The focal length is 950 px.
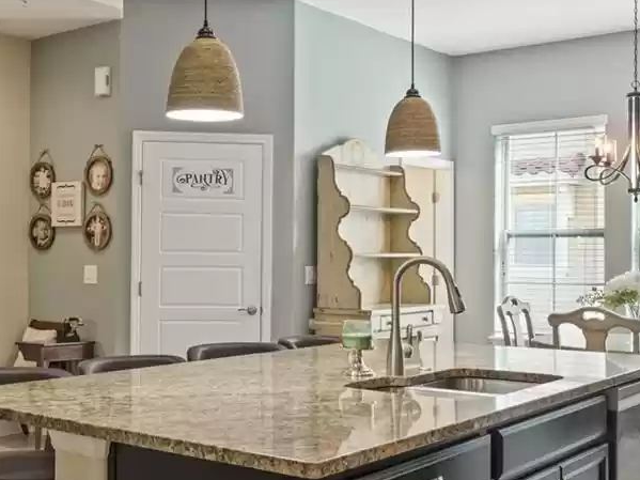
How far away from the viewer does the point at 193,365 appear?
10.9ft

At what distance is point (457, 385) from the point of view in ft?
11.2

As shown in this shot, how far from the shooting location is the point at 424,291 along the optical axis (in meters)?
7.41

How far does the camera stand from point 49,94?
652 cm

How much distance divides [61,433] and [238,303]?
13.3 feet

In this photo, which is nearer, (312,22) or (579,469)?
(579,469)

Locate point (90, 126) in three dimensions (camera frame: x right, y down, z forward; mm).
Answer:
(-1547, -764, 6253)

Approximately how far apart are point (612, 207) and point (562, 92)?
3.32 feet

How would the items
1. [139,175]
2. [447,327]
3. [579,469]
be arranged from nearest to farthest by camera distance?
[579,469] → [139,175] → [447,327]

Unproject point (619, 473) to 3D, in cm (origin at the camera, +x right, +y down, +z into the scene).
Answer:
(97, 77, 333)

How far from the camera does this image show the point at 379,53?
7.44 metres

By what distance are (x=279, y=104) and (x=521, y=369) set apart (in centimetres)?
345

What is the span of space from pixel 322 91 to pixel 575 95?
2323 mm

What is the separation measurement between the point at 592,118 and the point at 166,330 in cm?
382

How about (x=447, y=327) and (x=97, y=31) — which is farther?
(x=447, y=327)

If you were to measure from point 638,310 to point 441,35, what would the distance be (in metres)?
2.67

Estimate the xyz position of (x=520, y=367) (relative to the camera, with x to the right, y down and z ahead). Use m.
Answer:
(0.67, 0.44, 3.42)

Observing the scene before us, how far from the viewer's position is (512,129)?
322 inches

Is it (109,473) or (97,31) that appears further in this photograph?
(97,31)

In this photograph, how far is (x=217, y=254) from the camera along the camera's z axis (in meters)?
6.26

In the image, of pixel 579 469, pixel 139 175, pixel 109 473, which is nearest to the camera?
pixel 109 473

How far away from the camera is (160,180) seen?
6128mm

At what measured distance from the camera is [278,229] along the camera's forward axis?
6393mm
